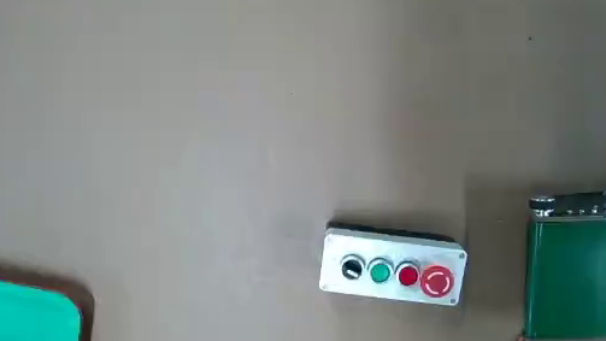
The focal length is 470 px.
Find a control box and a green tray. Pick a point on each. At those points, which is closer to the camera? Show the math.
Control box: at (388, 264), depth: about 55.1 cm
Green tray: at (29, 324), depth: about 63.2 cm
Compare the depths: 55.1 < 63.2
Closer: control box
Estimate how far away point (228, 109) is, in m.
0.58
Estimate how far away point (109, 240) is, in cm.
61.8
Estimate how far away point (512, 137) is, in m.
0.59
